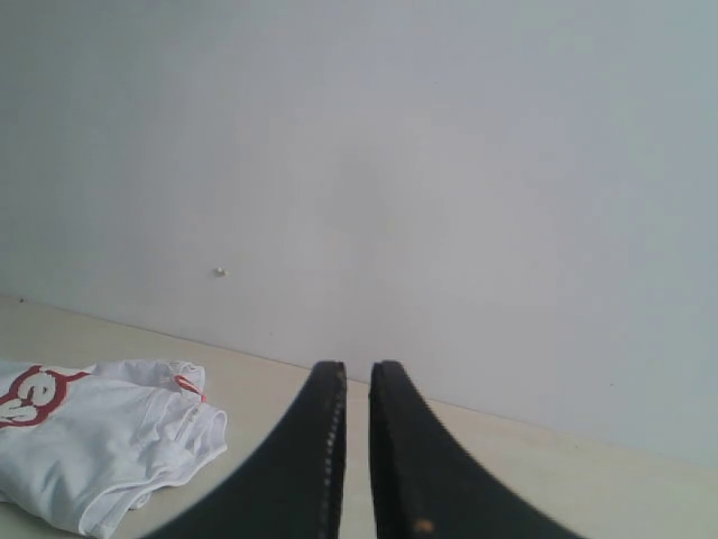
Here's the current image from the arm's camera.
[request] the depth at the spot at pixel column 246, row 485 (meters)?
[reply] Approx. 0.072 m.
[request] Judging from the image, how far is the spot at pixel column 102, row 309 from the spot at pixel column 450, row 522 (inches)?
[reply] Approx. 37.7 in.
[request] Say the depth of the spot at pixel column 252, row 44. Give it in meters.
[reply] Approx. 0.701 m.
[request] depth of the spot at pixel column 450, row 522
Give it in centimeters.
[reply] Approx. 6.3 cm.
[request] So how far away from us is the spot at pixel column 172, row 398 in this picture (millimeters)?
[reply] Approx. 662 mm.
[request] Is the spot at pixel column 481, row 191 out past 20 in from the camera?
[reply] Yes.
